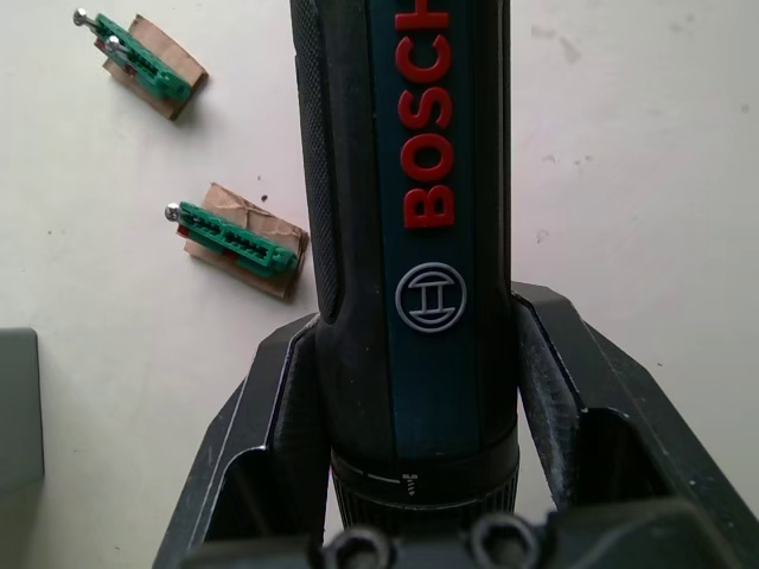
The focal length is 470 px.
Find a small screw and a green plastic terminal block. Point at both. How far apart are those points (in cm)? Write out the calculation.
Small screw: at (172, 210), depth ≈ 16.7 cm
Green plastic terminal block: at (209, 230), depth ≈ 16.4 cm
Difference across the image ≈ 1.7 cm
Depth difference = 16.7 − 16.4 = 0.3 cm
Distance = √(difference across the image² + depth difference²) = √(1.7² + 0.3²) = 1.7 cm
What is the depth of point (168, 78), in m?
0.166
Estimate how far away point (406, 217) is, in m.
0.067
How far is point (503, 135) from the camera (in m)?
0.070
